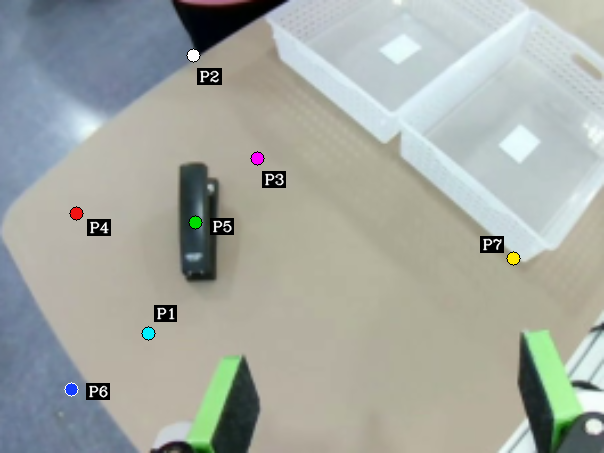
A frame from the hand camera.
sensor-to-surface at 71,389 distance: 52.0 inches
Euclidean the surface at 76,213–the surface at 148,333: 7.0 inches
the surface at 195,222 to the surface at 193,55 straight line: 60.8 inches
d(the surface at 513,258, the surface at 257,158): 12.5 inches
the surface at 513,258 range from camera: 19.9 inches
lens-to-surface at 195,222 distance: 19.0 inches
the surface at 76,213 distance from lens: 21.5 inches
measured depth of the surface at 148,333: 19.2 inches
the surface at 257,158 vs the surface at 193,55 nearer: The surface at 257,158
